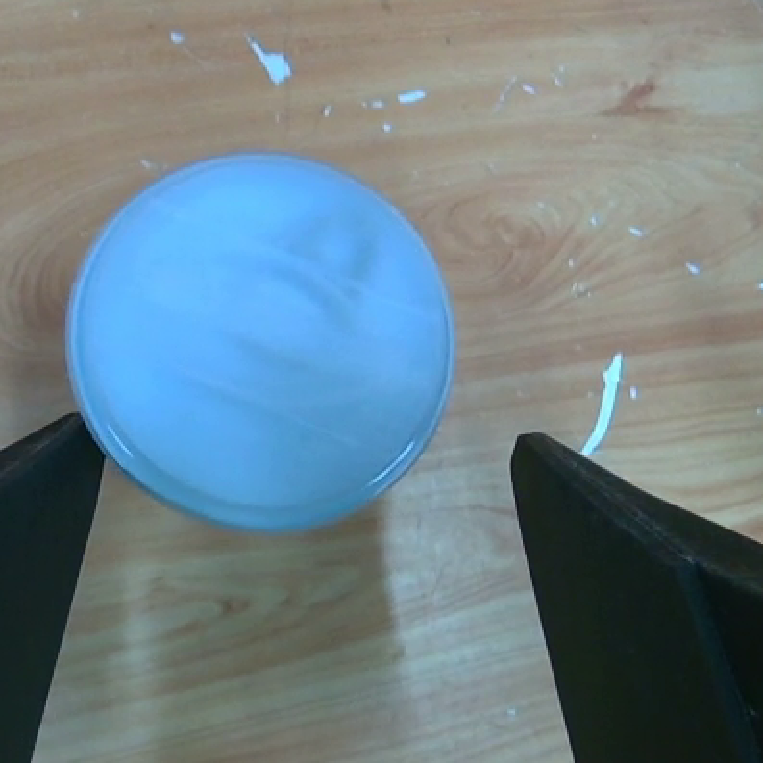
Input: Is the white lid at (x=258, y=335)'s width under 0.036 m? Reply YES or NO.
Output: NO.
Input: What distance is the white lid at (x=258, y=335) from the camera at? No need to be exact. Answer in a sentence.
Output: Seen from the camera, the white lid at (x=258, y=335) lies at a depth of 14 cm.
